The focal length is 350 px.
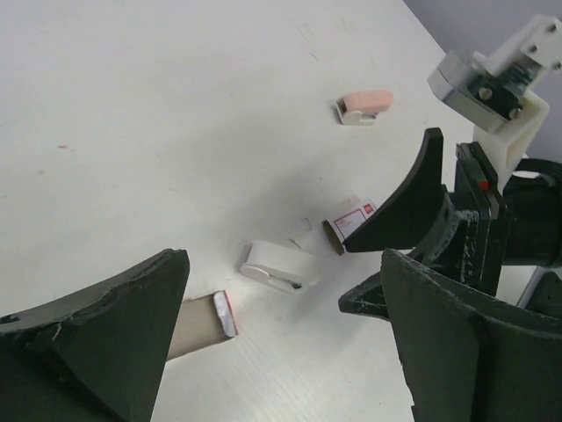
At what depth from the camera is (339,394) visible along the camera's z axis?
0.298 meters

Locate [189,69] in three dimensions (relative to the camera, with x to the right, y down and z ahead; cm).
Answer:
(-9.7, -15.4, 36.2)

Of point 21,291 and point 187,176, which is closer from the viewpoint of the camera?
point 21,291

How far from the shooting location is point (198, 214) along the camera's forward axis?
1.005 feet

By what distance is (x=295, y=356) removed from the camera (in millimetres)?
294

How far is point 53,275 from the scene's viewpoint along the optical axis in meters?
0.244

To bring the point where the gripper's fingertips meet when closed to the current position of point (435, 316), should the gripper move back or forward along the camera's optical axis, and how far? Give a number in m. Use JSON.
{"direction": "back", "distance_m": 0.055}

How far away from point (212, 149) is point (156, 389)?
252mm

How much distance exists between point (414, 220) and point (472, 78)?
135mm

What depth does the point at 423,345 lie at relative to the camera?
10.3 centimetres

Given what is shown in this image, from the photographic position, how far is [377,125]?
453 millimetres

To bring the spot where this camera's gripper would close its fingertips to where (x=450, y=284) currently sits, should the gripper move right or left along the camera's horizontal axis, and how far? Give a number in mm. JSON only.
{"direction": "right", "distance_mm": 50}

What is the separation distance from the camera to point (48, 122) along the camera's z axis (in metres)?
0.283

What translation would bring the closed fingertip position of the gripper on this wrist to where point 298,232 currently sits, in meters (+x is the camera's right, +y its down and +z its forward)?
(0.016, 0.000, 0.193)

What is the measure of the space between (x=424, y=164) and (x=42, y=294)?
289 millimetres

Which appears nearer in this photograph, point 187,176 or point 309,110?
point 187,176

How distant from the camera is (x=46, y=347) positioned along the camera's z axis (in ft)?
0.211

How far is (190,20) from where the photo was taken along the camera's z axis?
0.389 m

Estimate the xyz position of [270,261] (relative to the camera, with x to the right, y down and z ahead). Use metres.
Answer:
(-0.009, 0.039, 0.287)

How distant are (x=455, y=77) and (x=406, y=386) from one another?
0.282m

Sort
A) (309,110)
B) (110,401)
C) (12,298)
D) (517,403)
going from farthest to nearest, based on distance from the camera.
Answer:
1. (309,110)
2. (12,298)
3. (110,401)
4. (517,403)

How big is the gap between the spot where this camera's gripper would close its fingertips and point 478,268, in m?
0.113

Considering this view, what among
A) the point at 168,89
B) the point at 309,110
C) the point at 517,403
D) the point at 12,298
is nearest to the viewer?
the point at 517,403

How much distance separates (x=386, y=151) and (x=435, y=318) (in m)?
0.375

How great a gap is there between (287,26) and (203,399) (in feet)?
1.444

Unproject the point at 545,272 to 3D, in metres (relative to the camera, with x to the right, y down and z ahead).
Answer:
(0.378, 0.082, 0.487)

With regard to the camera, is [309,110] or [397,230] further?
[309,110]
